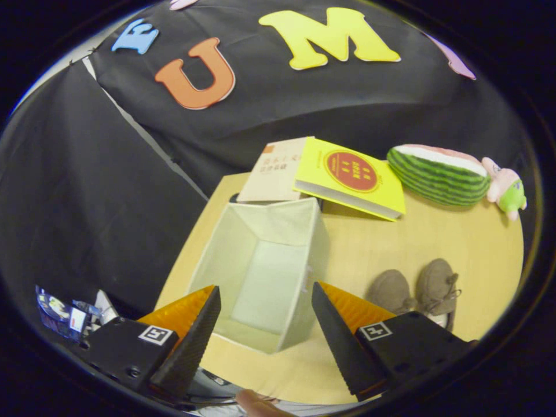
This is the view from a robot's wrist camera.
Checking: how far is the wooden table at (384, 242) from my camera right now? Give it in mm.
=> 359 mm
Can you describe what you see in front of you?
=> I see a light wooden table with an open fabric box, two books, a watermelon-like plush, a small pink and green toy and a pair of brown shoes, with colourful letters on a black cloth behind and my gripper's jaws in front.
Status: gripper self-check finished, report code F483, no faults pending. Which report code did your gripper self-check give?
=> The self-check gave report code F483.
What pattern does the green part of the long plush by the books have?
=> It has dark and light green stripes, like a watermelon rind.
